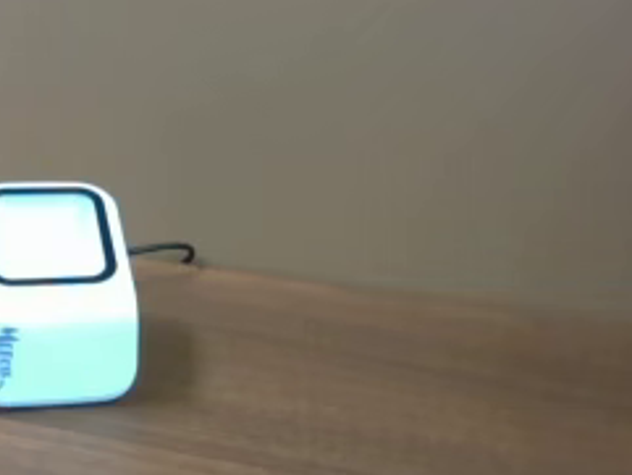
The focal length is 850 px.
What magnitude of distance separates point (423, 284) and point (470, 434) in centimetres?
17.9

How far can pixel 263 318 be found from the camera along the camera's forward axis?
57.2cm

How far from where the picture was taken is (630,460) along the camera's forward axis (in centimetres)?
47.7

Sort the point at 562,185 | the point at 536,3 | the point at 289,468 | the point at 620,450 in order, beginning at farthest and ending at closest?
the point at 562,185, the point at 536,3, the point at 620,450, the point at 289,468

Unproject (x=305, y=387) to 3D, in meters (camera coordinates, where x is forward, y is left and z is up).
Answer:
(0.497, 0.007, -0.087)

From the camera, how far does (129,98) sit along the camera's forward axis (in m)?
0.60

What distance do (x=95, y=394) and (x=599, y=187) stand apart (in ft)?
1.19

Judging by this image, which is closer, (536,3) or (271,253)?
(536,3)

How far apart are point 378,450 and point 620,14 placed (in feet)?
1.03

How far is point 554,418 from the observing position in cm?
50.6

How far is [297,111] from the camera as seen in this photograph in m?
0.60

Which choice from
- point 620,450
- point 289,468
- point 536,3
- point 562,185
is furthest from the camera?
point 562,185

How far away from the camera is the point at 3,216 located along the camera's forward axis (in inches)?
18.26

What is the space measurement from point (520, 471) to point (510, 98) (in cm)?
25.2

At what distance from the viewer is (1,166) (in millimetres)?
622

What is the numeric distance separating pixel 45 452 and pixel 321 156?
0.967 ft

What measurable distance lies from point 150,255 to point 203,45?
0.532 feet

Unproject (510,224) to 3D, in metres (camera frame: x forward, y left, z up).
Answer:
(0.620, -0.130, 0.008)

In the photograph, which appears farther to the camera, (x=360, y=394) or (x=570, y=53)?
(x=570, y=53)

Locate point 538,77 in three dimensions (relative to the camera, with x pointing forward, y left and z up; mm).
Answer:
(584, -139, 102)

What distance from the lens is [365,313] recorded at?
0.60 metres

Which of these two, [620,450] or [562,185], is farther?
[562,185]

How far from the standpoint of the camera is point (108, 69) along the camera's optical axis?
592 millimetres
